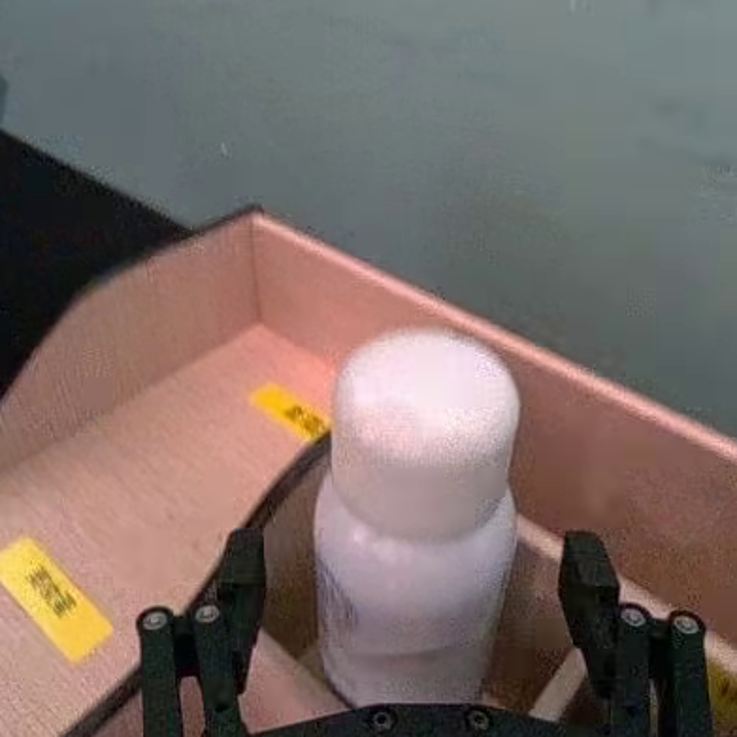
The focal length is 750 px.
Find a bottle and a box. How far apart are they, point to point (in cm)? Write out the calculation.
Bottle: pixel (415, 506), depth ~ 13.4 cm
Box: pixel (144, 434), depth ~ 27.5 cm
Difference across the image ~ 9.4 cm
Depth difference = 27.5 - 13.4 = 14.1 cm
Straight-line distance = sqrt(difference across the image**2 + depth difference**2) = sqrt(9.4**2 + 14.1**2) = 16.9 cm
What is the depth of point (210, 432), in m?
0.277
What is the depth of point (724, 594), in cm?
22.2
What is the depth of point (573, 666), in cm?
18.8
